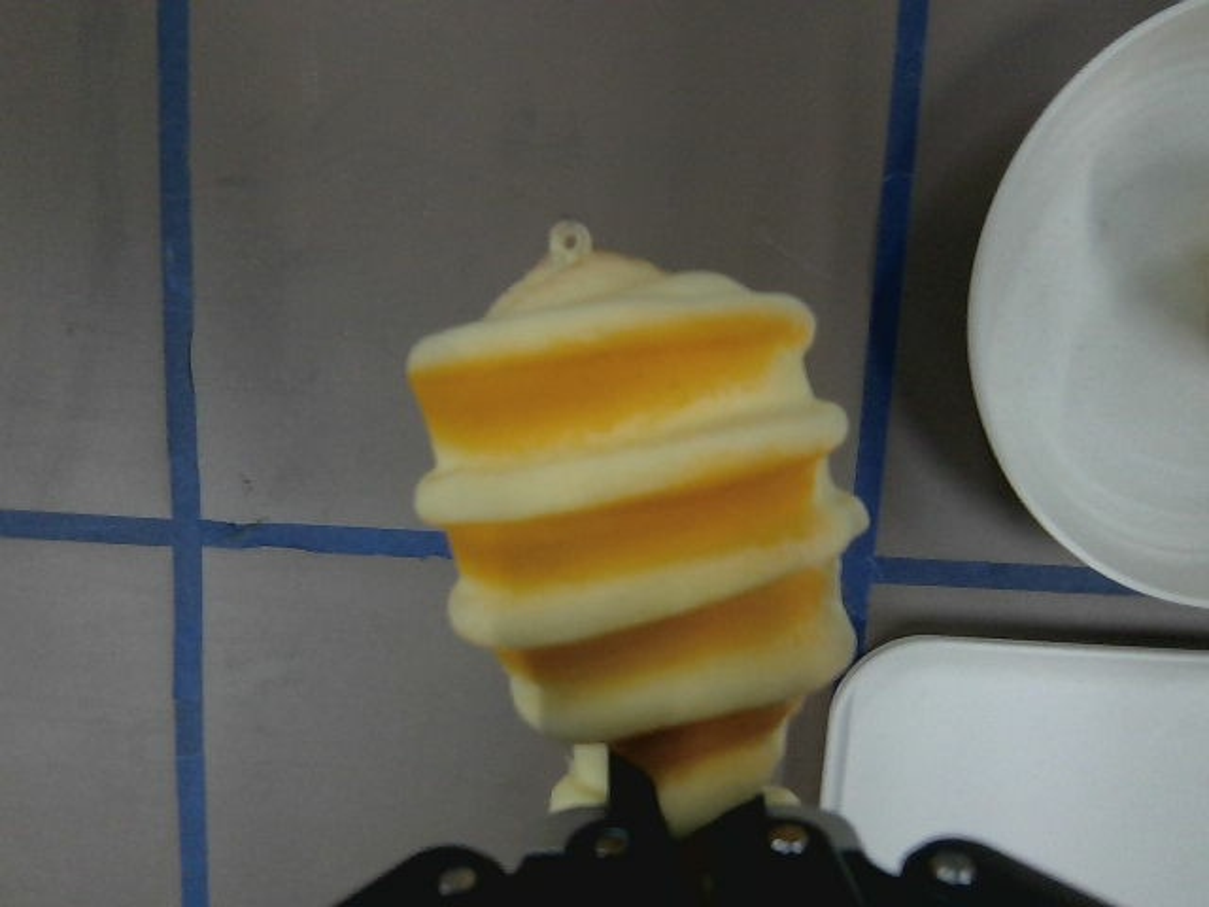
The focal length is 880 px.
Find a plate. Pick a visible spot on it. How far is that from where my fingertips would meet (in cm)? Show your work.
Where the fingertips would meet: at (672, 770), depth ≈ 16.0 cm
Plate: at (1089, 288), depth ≈ 29.4 cm
Forward = object depth - fingertip depth = 29.4 - 16.0 = 13.4 cm
Right of the fingertips ≈ 15.0 cm
Down from the fingertips ≈ -11.3 cm
Straight-line distance = √(forward² + right² + down²) = √(13.4² + 15.0² + (-11.3)²) = 23.1 cm
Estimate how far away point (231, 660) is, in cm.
31.5
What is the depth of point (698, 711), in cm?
11.8
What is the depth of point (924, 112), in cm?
29.0
